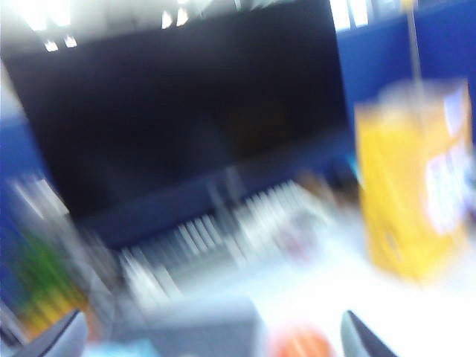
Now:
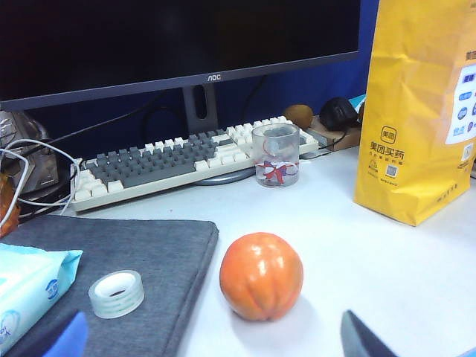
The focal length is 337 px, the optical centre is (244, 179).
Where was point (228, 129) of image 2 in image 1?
[248, 203]
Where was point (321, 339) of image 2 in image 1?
out of view
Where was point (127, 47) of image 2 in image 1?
[161, 166]
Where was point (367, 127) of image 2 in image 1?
[365, 207]
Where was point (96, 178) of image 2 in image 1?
[147, 272]
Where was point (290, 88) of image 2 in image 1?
[294, 156]
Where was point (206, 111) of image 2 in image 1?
[227, 192]
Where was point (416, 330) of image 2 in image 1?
out of view
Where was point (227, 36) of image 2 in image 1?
[237, 137]
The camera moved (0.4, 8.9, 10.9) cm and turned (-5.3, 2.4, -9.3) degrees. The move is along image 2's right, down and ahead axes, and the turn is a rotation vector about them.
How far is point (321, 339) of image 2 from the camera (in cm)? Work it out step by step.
Same point in image 1: out of view, so can't triangulate
Depth: about 29.3 cm
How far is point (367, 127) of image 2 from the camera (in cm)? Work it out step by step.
Same point in image 1: (365, 207)
Lens distortion: small
With the camera's turn undone = (365, 207) rotated by (5.3, -2.4, 9.3) degrees = (345, 193)
Shift in y = 193 - 127 = 66 px
Pixels from centre = 193 - 179 = 14 px
Depth = (focal length * move down - pixels from centre * move ahead) / shift = (337 * 8.9 - 14 * 10.9) / 66 = (2999.3 - 152.6) / 66 = 2846.7 / 66 = 43.1 cm
